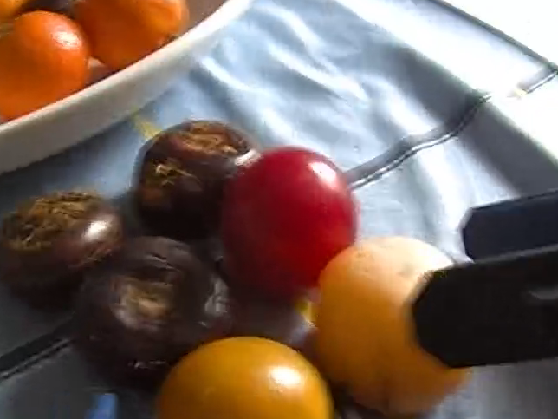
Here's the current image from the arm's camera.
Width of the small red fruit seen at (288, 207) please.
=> To grasp the small red fruit seen at (288, 207), the gripper must open about 3.4 centimetres.
